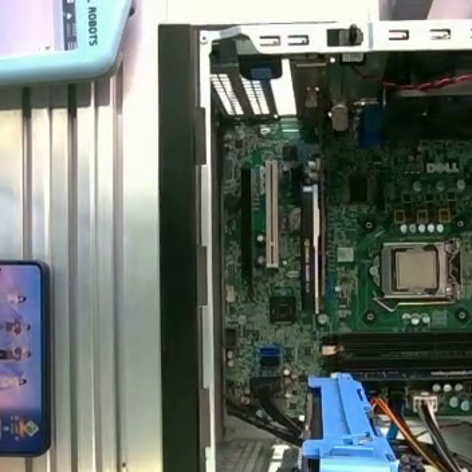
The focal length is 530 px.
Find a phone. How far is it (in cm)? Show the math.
Location: (2, 360)
Edge pixels: (3, 262), (3, 455)
Apparent size = 455 − 262 = 193 px
Physical size ≈ 16.3 cm
Distance from the camera = focal length × physical size ÷ apparent size = 530 × 16.3 ÷ 193 = 44.8 cm
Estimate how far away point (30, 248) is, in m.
0.457
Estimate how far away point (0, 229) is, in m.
0.457
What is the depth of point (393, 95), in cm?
30.2
